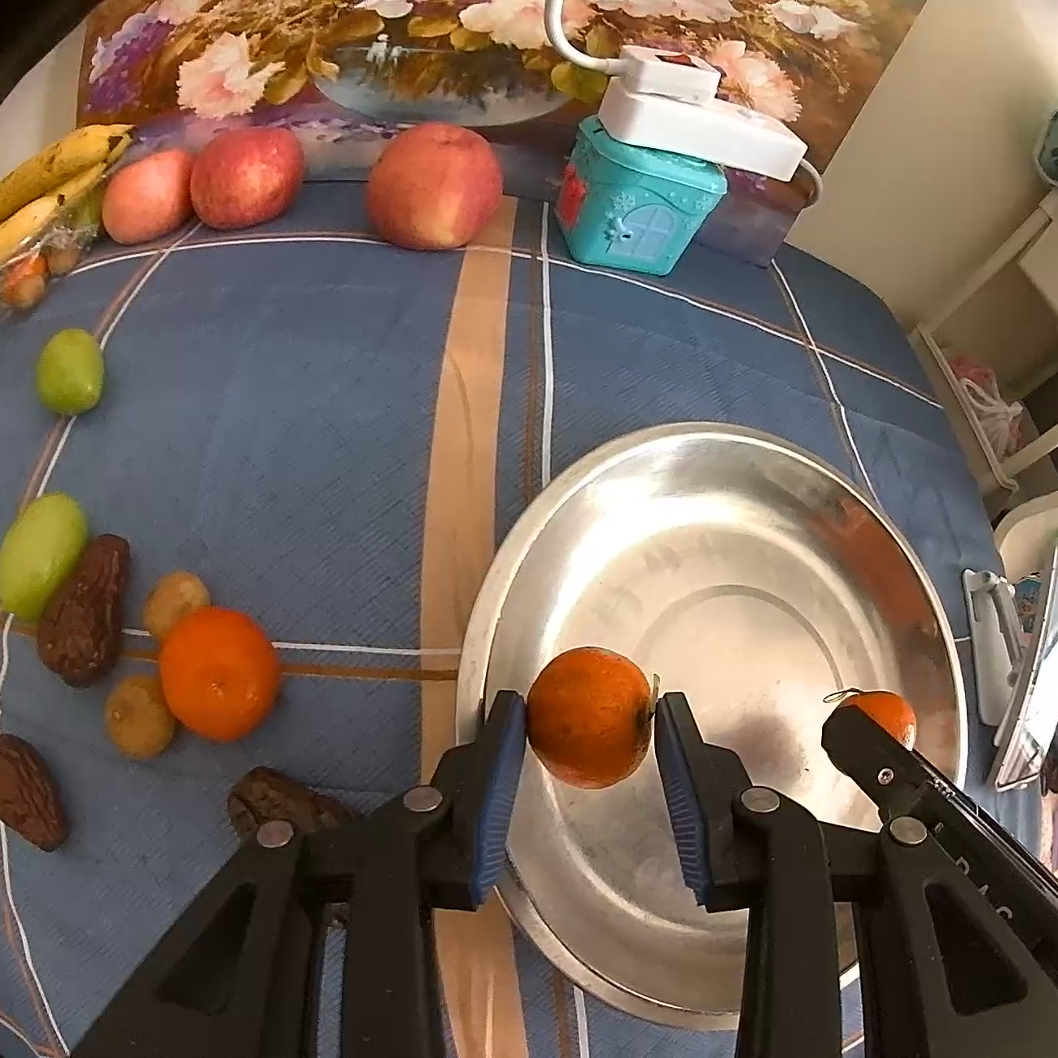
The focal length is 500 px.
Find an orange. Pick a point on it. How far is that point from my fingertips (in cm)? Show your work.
Where the fingertips would meet: pixel (583, 701), depth ~ 13.1 cm
Orange: pixel (591, 717), depth ~ 11.4 cm
Forward = object depth - fingertip depth = 11.4 - 13.1 = -1.7 cm
Right of the fingertips ~ 0.2 cm
Down from the fingertips ~ 0.0 cm
Total distance = sqrt(forward**2 + right**2 + down**2) = sqrt((-1.7)**2 + 0.2**2 + 0.0**2) = 1.7 cm
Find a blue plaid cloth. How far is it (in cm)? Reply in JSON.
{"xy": [292, 408], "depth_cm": 16.9}
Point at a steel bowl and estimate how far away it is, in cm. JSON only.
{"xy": [740, 489], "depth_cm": 21.1}
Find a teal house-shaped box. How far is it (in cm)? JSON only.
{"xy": [634, 208], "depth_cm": 22.5}
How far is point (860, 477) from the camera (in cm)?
26.7
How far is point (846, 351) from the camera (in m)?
0.33
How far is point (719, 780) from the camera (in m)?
0.08
